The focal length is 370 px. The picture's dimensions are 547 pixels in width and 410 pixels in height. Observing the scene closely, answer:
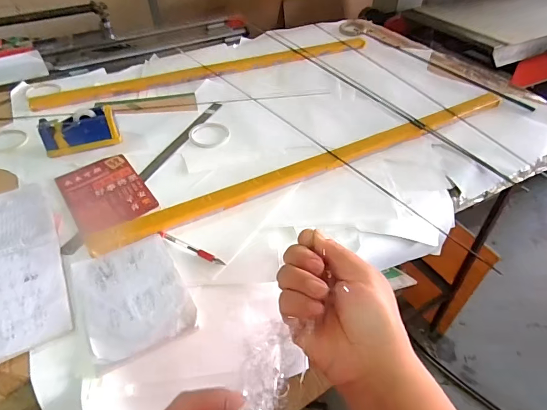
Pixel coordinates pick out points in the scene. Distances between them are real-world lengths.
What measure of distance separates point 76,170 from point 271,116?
43.4 cm

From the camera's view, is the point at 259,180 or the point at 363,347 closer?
the point at 363,347

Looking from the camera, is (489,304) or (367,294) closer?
(367,294)

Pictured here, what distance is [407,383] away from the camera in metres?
0.238

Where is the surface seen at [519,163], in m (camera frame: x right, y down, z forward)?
(0.522, -0.089, 0.786)

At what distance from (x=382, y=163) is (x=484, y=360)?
4.612 ft

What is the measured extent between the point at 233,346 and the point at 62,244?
32.9cm

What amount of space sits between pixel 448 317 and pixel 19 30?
2.050 m

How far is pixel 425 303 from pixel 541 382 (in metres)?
0.622

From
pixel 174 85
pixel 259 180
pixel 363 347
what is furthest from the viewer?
pixel 174 85

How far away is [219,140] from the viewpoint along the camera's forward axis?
82.6 centimetres

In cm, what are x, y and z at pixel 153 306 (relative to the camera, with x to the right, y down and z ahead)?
(-16.4, 13.9, 50.7)

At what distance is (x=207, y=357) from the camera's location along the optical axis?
0.497 m

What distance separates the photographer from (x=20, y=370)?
0.460 meters

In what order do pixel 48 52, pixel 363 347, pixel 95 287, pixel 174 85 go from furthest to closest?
pixel 48 52
pixel 174 85
pixel 95 287
pixel 363 347

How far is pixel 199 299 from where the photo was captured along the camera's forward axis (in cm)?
52.9

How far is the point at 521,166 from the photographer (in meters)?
0.785

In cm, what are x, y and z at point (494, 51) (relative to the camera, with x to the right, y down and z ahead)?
(89.7, -62.2, 150.0)

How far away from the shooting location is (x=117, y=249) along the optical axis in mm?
593

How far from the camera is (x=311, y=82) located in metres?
1.026

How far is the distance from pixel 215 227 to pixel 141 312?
185 mm

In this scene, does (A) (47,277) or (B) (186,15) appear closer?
(A) (47,277)

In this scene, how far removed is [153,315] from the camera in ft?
1.629
